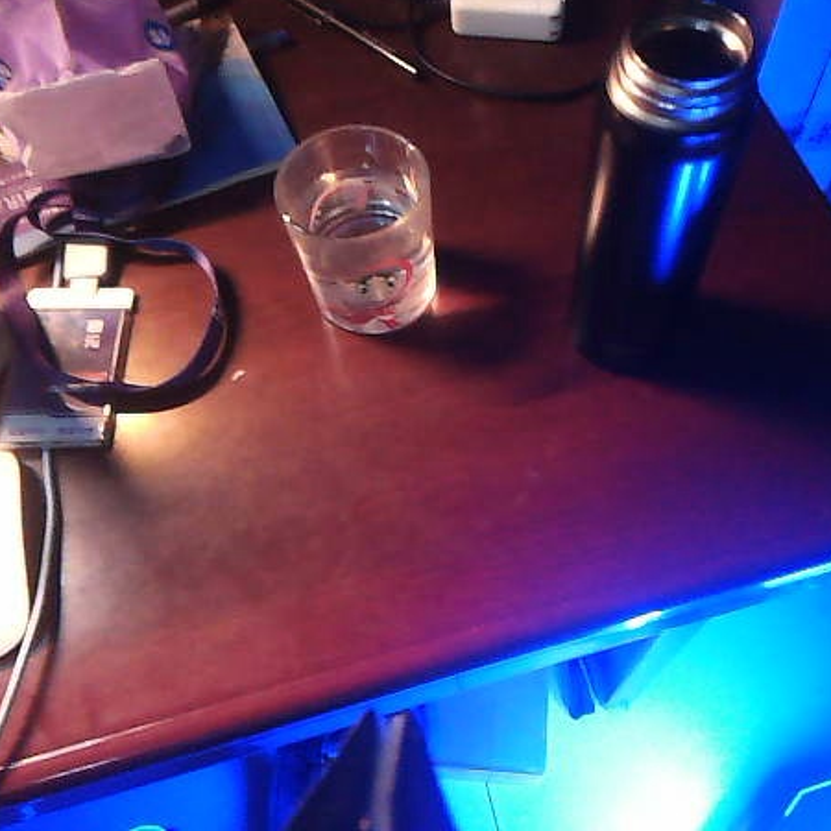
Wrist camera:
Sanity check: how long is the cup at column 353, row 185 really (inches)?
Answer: Roughly 4.6 inches.
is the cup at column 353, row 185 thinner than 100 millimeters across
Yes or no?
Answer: Yes.
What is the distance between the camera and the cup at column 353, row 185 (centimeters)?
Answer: About 45.3 centimeters.
